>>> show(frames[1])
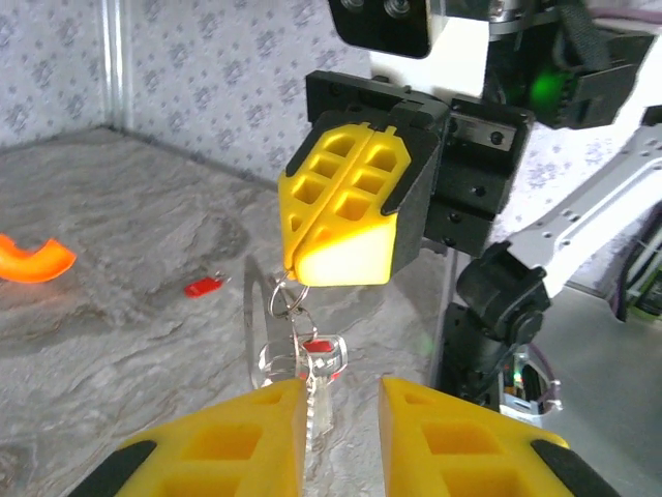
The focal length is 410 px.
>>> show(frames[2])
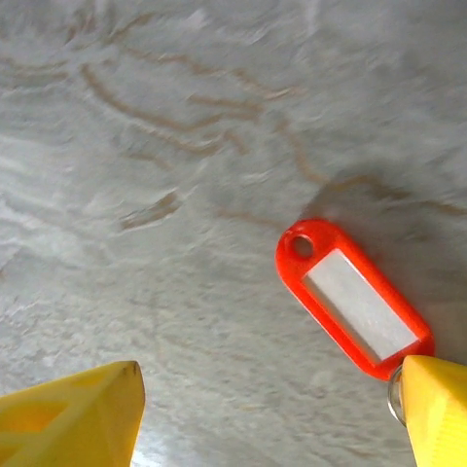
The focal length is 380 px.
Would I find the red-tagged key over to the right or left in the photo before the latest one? left
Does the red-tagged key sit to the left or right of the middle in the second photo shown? right
